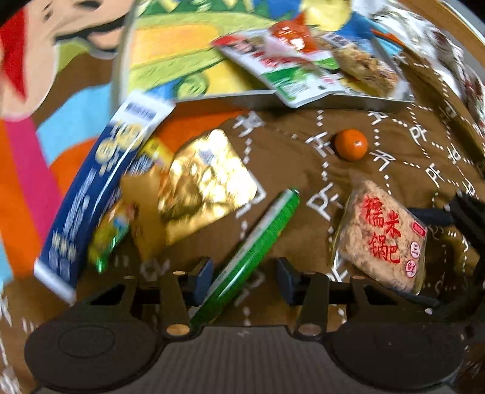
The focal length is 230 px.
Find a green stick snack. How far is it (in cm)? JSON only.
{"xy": [226, 286], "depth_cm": 13.6}
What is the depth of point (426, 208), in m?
0.174
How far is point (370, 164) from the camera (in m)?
0.192
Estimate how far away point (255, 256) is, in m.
0.146
